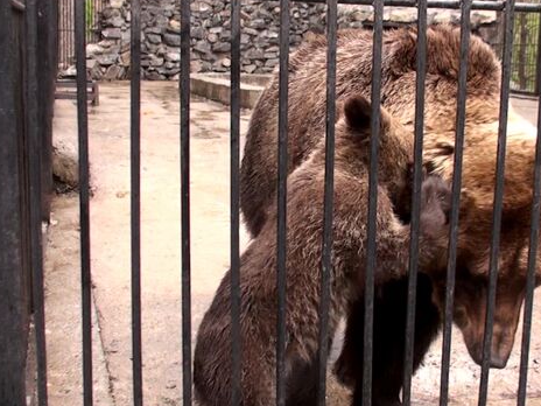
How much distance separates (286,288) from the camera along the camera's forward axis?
238cm

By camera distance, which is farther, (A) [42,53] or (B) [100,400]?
(A) [42,53]

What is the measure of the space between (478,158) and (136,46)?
121 cm

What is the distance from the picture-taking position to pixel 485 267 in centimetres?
259

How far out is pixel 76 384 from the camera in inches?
137

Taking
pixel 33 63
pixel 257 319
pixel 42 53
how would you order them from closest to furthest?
pixel 33 63 < pixel 257 319 < pixel 42 53

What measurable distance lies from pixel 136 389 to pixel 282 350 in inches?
15.2

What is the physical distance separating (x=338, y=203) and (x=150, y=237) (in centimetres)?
362

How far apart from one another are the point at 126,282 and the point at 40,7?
2.03m

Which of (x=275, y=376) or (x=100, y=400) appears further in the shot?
(x=100, y=400)

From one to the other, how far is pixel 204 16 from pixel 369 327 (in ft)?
63.2

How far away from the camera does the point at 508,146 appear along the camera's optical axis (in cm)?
272

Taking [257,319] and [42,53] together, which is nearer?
[257,319]

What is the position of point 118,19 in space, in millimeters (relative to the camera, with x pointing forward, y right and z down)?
(20385, -3607, -4361)

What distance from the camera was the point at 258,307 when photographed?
2431 mm

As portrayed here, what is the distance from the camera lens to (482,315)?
2.65m

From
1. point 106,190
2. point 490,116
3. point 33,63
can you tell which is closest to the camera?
point 33,63

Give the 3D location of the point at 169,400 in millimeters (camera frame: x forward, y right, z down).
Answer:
(3445, -405, 795)

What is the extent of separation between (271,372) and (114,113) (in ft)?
35.8

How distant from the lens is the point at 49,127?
603 centimetres

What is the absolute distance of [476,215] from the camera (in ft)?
8.62

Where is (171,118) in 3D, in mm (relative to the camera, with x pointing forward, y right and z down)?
(12805, -1471, -1265)

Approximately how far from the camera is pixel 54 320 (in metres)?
4.17
